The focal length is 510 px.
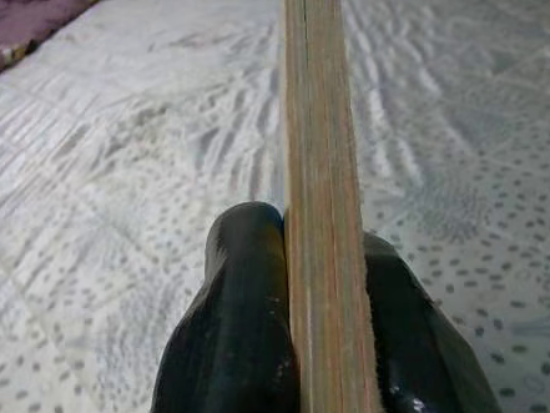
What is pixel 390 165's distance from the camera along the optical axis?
0.492 metres

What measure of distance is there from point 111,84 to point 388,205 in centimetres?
55.8

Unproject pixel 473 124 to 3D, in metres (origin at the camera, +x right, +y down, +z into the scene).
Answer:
(0.210, -0.087, 0.540)

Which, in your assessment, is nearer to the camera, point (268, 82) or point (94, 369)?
point (94, 369)

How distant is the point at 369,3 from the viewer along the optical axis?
0.990 meters

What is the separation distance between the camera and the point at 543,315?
321 mm

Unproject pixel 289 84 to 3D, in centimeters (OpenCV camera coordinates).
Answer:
(0.2, -2.0, 8.5)

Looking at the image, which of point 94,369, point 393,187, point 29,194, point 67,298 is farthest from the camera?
point 29,194

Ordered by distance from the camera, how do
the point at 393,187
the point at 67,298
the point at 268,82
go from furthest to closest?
the point at 268,82, the point at 393,187, the point at 67,298

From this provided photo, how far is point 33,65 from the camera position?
0.998 metres

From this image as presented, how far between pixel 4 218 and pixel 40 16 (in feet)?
2.840

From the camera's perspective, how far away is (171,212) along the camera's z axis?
18.86 inches

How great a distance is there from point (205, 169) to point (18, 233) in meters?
0.194

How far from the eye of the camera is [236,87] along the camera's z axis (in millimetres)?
720

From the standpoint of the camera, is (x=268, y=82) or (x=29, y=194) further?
(x=268, y=82)

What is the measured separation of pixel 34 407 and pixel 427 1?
0.911m

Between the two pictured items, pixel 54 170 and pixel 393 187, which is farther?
pixel 54 170

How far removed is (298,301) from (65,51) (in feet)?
3.636

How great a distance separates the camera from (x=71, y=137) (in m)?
0.662

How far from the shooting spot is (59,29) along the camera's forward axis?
120.9 centimetres

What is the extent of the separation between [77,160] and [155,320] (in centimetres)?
31.5

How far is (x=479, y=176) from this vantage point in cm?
45.8

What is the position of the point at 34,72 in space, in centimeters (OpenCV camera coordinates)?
(-45.2, -25.1, 94.5)
